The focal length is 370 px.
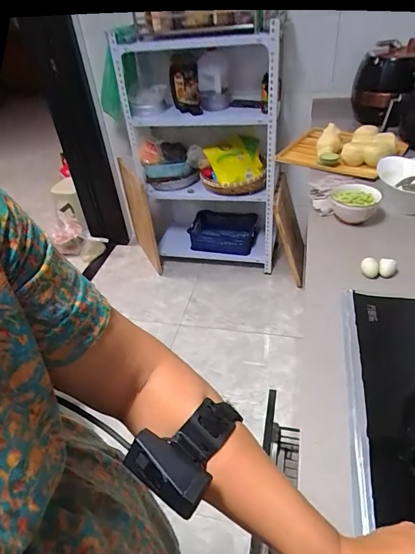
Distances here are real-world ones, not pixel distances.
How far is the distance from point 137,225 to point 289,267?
34.99 inches

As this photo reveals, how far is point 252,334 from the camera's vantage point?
5.674ft

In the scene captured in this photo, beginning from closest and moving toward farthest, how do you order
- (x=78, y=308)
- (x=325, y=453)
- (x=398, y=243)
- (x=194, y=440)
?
(x=78, y=308)
(x=194, y=440)
(x=398, y=243)
(x=325, y=453)

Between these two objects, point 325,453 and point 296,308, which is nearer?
point 325,453

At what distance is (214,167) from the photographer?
5.818ft

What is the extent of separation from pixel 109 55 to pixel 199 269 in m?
1.09

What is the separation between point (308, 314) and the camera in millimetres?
1730

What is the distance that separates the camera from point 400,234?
100.8cm

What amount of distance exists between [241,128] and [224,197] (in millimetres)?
324

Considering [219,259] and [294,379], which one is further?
[219,259]

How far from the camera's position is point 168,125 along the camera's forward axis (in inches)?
70.40

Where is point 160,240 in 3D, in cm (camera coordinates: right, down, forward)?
(-27.5, -21.4, 218.0)

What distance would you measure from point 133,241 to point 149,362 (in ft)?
6.92

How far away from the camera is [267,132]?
5.303ft

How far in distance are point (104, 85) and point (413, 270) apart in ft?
4.88

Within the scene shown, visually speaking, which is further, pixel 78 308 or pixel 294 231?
pixel 294 231

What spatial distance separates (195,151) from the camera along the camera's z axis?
5.671 feet

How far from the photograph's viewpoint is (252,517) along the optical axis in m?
0.30

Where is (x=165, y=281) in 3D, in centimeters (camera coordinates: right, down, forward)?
(-24.2, 2.9, 212.6)

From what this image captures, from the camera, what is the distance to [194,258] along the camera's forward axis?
212.8 centimetres

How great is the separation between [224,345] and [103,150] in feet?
4.09

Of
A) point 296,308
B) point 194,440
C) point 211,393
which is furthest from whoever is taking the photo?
point 296,308

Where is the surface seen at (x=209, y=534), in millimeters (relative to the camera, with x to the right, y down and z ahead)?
(6, 781, 1130)
